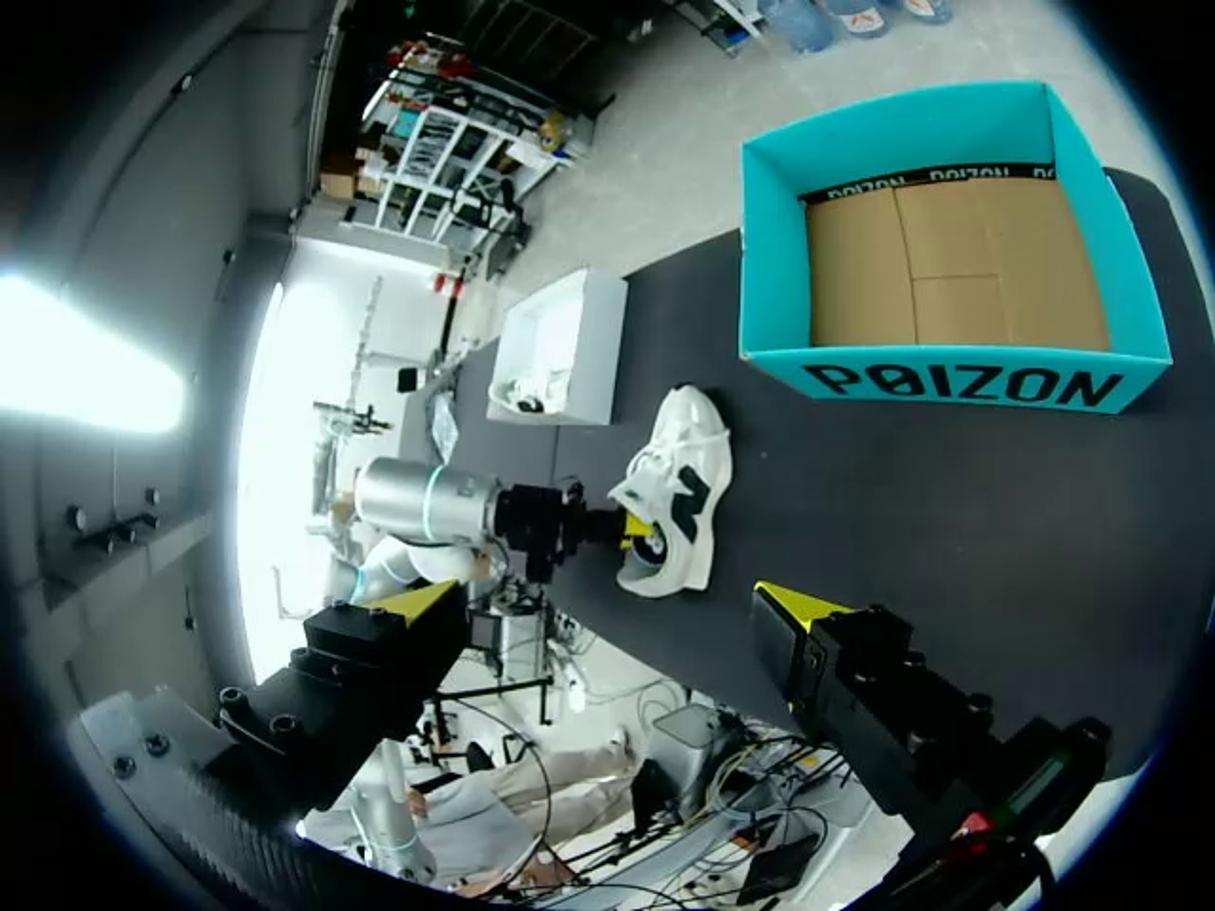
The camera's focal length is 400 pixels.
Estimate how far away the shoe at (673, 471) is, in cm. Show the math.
Real size ≈ 28.6 cm
Edges: (645, 596), (693, 387)
Size in pixels = √((693 - 645)² + (596 - 387)²) = 214 px
Depth = focal length × real size / size in pixels = 400 × 28.6 / 214 = 53.5 cm
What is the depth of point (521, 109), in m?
2.342
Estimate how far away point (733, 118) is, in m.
1.560
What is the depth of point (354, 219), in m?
3.829
